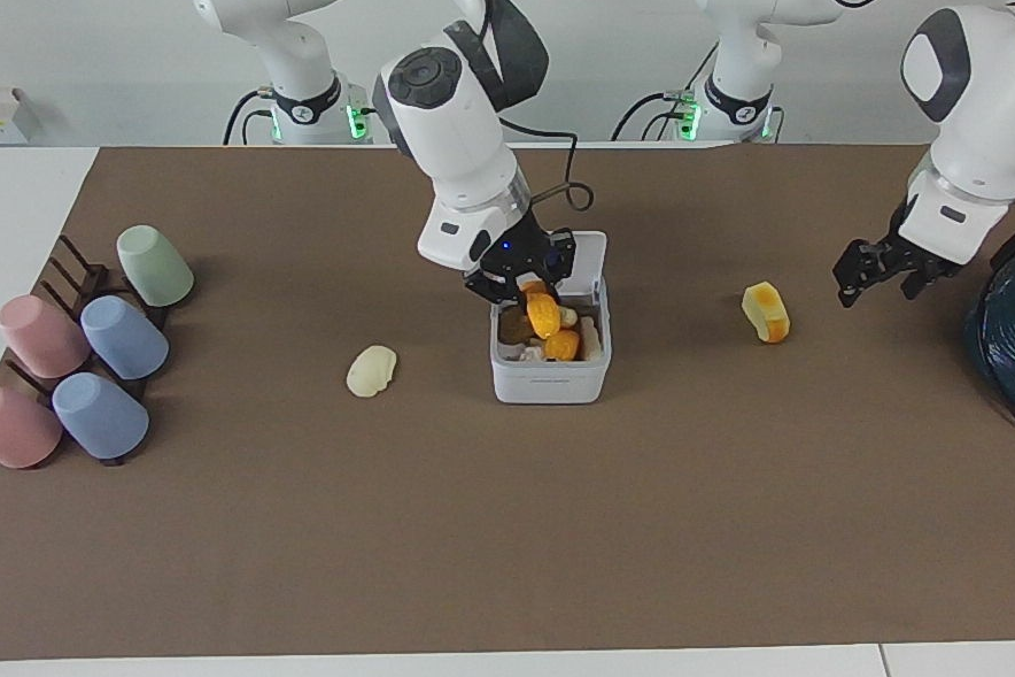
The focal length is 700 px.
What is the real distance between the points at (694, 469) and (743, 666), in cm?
22.4
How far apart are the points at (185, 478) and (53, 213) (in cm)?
54.6
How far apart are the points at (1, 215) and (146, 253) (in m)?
0.376
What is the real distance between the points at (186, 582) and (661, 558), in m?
0.553
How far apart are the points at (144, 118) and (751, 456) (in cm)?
183.2
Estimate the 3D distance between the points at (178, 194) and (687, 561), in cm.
95.7
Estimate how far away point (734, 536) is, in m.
0.856
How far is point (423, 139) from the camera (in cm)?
62.4
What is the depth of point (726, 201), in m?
1.175
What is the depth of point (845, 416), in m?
0.948
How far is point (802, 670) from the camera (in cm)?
77.4
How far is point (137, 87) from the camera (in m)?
1.871
